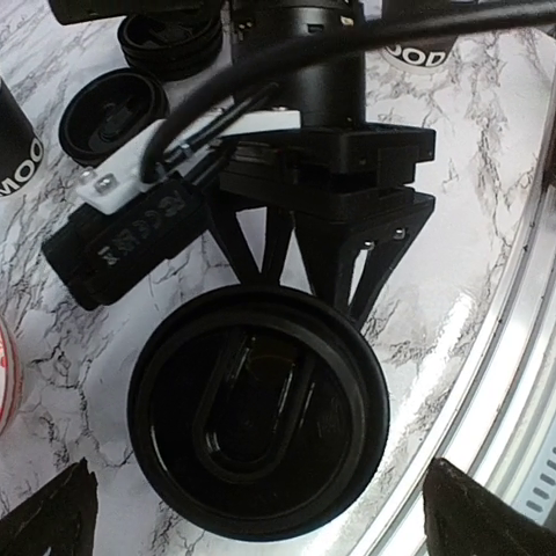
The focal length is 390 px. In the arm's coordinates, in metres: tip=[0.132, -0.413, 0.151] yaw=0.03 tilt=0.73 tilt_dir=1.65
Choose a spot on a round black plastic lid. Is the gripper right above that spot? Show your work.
Round black plastic lid: pixel (123, 101)
Going straight down, the gripper lands at: (262, 475)
Error right in the picture ≈ -0.112 m
Error up in the picture ≈ 0.251 m
Picture right, in the arm's axes = (cos(yaw), sin(yaw)) = (cos(0.03), sin(0.03)) = (1.000, 0.030)
Picture up, in the arm's axes = (-sin(yaw), cos(yaw)) = (-0.030, 1.000)
Move = error right × picture right + error up × picture up = -0.112 × (1.000, 0.030) + 0.251 × (-0.030, 1.000) = (-0.120, 0.248) m
Target = tip + move = (0.132, -0.413) + (-0.120, 0.248) = (0.012, -0.165) m
Distance to move = √((-0.120)² + 0.248²) = 0.276 m
Lined up (within 0.02 m)? 0.276 ≥ 0.02, so no
